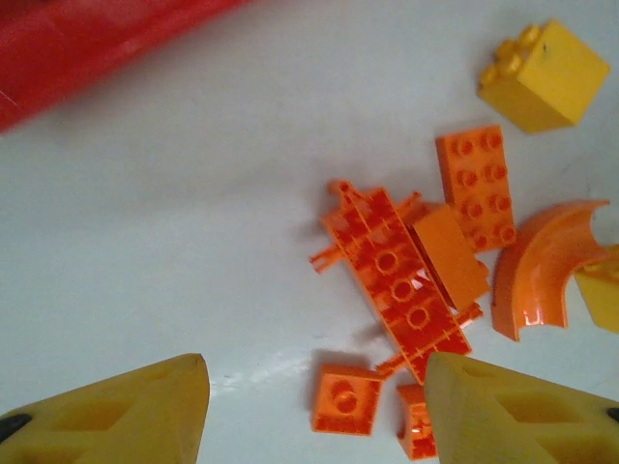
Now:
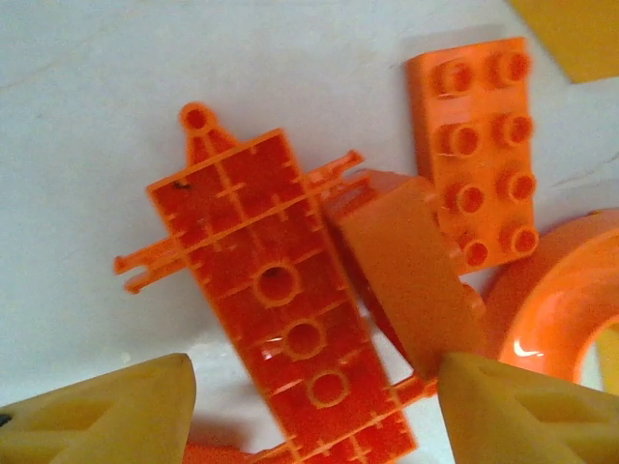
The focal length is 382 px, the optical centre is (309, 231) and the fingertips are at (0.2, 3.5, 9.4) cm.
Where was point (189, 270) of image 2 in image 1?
[345, 259]
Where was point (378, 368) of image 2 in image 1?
[444, 304]
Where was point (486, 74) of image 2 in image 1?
[479, 145]
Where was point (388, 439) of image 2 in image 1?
[454, 346]
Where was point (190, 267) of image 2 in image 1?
[346, 257]
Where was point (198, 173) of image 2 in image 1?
[348, 212]
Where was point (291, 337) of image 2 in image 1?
[396, 290]
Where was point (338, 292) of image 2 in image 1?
[418, 263]
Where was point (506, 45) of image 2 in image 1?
[489, 130]
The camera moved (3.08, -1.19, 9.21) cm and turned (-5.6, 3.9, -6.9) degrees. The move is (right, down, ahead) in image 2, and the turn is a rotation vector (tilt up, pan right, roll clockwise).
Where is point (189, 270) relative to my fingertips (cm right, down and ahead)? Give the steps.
Match in image 1: (345, 259)
Lens distortion: small
Corrected for the turn = (345, 259) rotated by (5.6, -3.9, 6.9) degrees = (318, 224)
Shift in x = 318 - 189 = 129 px
Pixels from centre = 318 - 309 = 9 px
Depth = (focal length * move right - pixels from centre * move ahead) / shift = (382 * 3.08 - 9 * 9.21) / 129 = (1176.56 - 82.89) / 129 = 1093.67 / 129 = 8.5 cm
Right of the camera = (x - centre x) * depth / focal length = (189 - 309) * 8.5 / 382 = -2.7 cm
Down from the camera = (y - centre y) * depth / focal length = (270 - 231) * 8.5 / 382 = 0.9 cm
From the fingertips = (right, down, depth) - fingertips = (-2.7, 0.9, 8.5) - (0.2, 3.5, 9.4) = (-2.9, -2.6, -0.9) cm
Would closing now pinch that exact spot? no
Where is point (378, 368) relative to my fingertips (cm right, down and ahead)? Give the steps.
Match in image 1: (444, 304)
Lens distortion: small
Corrected for the turn = (444, 304) rotated by (5.6, -3.9, 6.9) degrees = (407, 278)
Shift in y = 278 - 368 = -90 px
Pixels from centre = 278 - 231 = 47 px
Depth = (focal length * move down - pixels from centre * move ahead) / shift = (382 * (-1.19) - 47 * 9.21) / (-90) = (-454.58 - 432.87) / (-90) = -887.45 / (-90) = 9.9 cm
Right of the camera = (x - centre x) * depth / focal length = (378 - 309) * 9.9 / 382 = 1.8 cm
Down from the camera = (y - centre y) * depth / focal length = (368 - 231) * 9.9 / 382 = 3.6 cm
From the fingertips = (right, down, depth) - fingertips = (1.8, 3.6, 9.9) - (0.2, 3.5, 9.4) = (1.6, 0.1, 0.5) cm
Would closing now pinch that exact spot? yes
